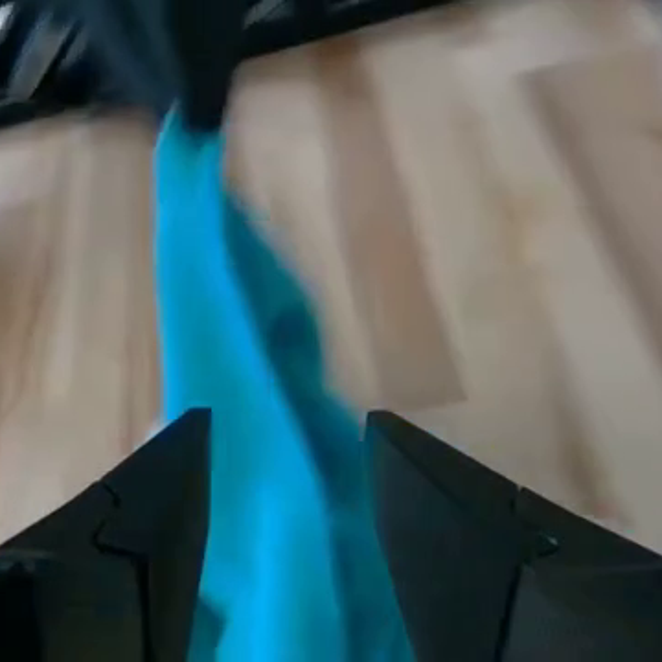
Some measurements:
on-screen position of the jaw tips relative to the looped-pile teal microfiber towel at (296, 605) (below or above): Above.
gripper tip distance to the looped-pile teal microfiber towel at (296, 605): 180 millimetres.
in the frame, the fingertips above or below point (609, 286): Below.
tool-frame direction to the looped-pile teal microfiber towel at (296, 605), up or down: Down.
